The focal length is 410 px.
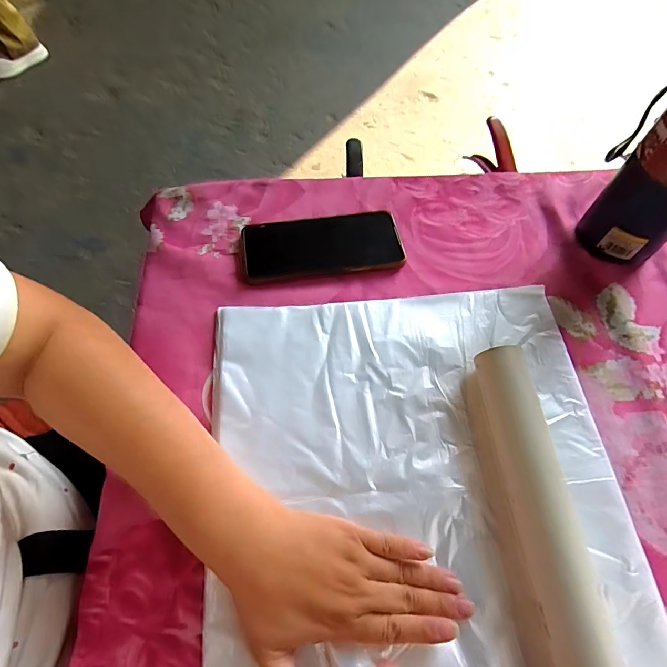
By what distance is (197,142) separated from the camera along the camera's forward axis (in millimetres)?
1370

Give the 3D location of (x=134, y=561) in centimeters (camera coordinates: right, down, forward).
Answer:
(-14.3, 16.3, 28.5)

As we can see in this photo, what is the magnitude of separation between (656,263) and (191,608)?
52.2 centimetres

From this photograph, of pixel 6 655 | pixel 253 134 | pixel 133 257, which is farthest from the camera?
pixel 253 134

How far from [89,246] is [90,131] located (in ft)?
1.218

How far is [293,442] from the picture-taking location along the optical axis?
1.056 feet

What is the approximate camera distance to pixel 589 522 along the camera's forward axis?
0.978 ft

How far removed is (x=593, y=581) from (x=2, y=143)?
1.690m

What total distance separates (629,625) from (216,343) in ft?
1.207

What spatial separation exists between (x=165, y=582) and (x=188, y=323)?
214 millimetres

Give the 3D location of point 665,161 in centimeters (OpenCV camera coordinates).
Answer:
(27.3, -14.1, 34.2)

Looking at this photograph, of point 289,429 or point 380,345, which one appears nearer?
point 289,429

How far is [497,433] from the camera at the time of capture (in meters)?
0.315

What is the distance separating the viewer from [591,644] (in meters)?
0.241

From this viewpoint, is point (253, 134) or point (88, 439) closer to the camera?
point (88, 439)

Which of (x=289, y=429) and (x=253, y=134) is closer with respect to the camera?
(x=289, y=429)

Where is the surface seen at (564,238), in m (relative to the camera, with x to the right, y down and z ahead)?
(0.245, -0.100, 0.437)

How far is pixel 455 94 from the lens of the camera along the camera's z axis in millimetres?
1465

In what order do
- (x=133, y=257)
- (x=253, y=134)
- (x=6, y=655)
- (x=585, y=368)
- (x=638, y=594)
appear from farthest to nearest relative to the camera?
(x=253, y=134) → (x=133, y=257) → (x=585, y=368) → (x=638, y=594) → (x=6, y=655)

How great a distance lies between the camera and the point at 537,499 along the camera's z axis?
0.940ft

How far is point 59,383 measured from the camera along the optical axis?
0.242 metres

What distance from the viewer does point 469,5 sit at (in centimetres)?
156.4

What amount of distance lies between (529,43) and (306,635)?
6.318 ft
